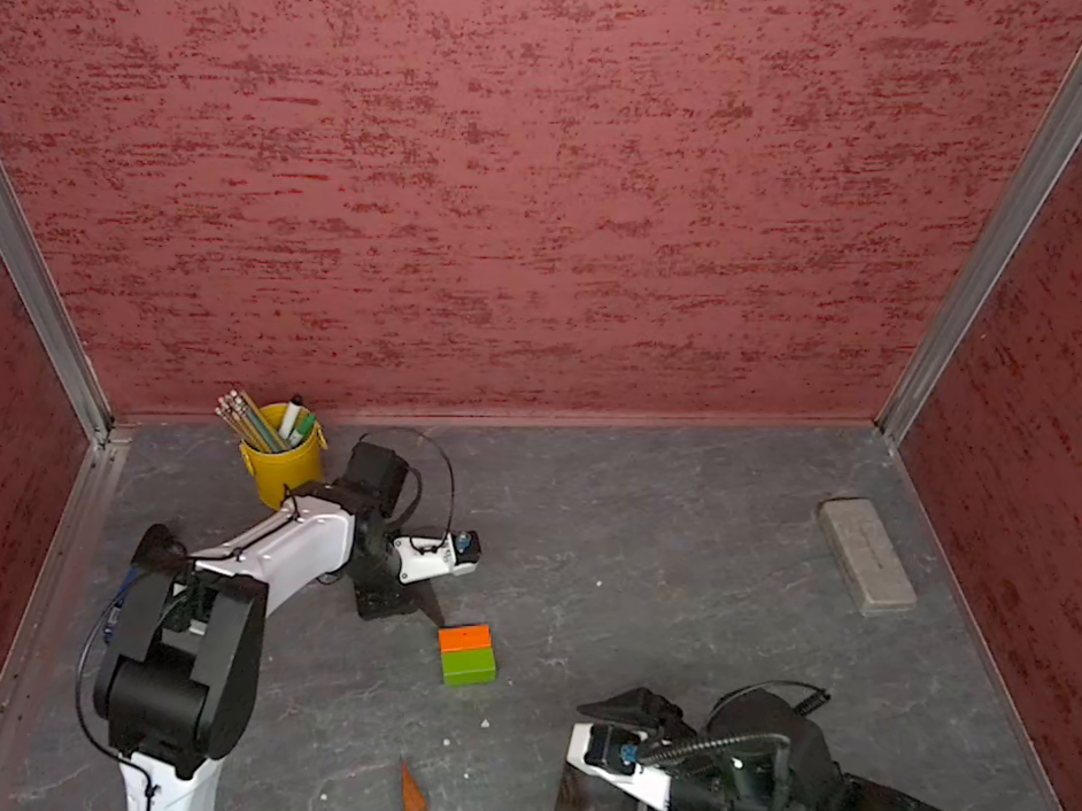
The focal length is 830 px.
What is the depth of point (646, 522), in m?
1.13
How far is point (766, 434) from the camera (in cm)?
122.8
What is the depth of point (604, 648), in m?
1.00
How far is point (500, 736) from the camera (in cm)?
92.9
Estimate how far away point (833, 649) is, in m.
1.00
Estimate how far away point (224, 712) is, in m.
0.56
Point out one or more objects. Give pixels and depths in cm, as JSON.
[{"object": "orange brown triangle block", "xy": [416, 803], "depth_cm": 85.3}, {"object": "green rectangular block", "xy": [458, 670], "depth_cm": 94.3}, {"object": "orange rectangular block", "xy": [461, 636], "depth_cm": 97.7}]
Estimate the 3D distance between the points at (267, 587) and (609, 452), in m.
0.73
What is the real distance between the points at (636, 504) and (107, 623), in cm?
69.3
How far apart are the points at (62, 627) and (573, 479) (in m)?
0.69
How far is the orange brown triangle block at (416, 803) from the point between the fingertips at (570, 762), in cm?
19.9
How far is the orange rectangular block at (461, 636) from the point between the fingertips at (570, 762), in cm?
26.7
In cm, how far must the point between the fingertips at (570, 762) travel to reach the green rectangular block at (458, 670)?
23.0
